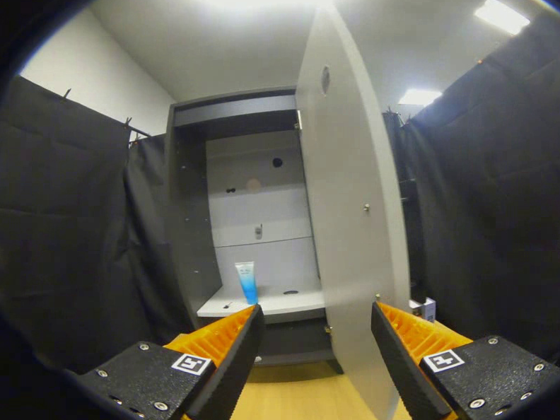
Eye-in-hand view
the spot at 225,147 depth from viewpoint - 30.3 inches
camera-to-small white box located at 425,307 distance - 17.4 inches
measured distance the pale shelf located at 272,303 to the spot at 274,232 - 11.5 inches
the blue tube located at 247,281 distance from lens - 22.9 inches
